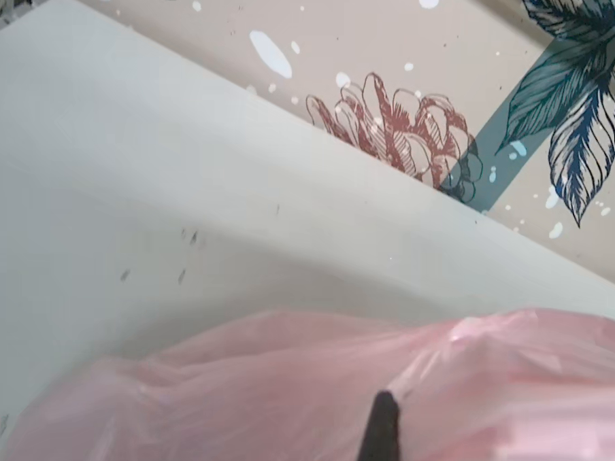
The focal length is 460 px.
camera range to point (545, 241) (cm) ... 67
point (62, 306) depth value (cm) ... 37
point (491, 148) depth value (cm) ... 59
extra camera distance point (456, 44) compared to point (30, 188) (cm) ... 10
